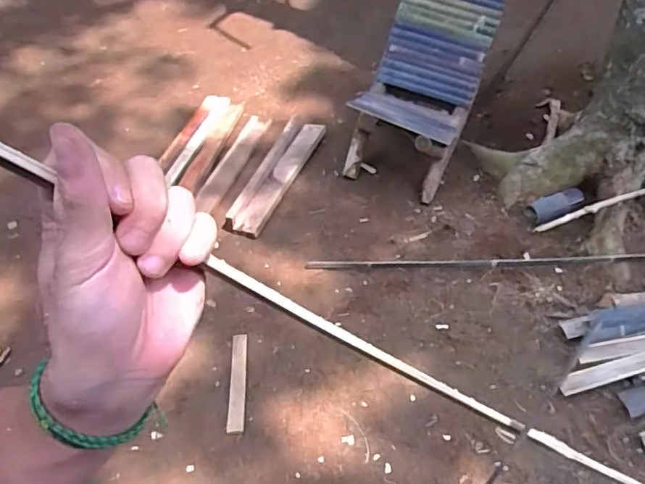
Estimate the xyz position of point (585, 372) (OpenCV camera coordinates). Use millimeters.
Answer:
(782, 386, 1607)

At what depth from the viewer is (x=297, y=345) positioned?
1.744 m

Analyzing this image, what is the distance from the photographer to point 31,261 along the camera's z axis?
6.454ft

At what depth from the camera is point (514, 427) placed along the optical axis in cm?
42.9

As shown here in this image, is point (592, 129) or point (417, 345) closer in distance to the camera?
point (417, 345)

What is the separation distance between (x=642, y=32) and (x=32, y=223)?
229.8 centimetres

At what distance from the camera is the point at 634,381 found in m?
1.607

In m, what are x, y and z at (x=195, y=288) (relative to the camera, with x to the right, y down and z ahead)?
(-0.067, 0.025, 0.286)

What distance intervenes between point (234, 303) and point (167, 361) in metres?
1.628

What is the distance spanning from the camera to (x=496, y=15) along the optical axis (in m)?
2.135

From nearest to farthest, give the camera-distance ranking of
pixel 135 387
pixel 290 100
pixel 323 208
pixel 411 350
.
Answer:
pixel 135 387, pixel 411 350, pixel 323 208, pixel 290 100

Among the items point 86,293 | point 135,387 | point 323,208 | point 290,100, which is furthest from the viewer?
point 290,100

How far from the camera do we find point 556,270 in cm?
194.5

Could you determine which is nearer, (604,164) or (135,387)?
(135,387)

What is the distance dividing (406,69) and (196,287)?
2113 millimetres

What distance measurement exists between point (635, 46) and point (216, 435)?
6.204 ft

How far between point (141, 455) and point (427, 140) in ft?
4.456

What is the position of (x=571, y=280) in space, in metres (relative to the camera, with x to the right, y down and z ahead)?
(0.891, 0.139, 1.937)

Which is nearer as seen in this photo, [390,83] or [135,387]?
[135,387]

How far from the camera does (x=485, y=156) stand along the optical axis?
242.8 cm

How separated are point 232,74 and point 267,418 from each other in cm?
189.1

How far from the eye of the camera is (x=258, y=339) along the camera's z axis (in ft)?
5.800

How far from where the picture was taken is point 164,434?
1.551 m
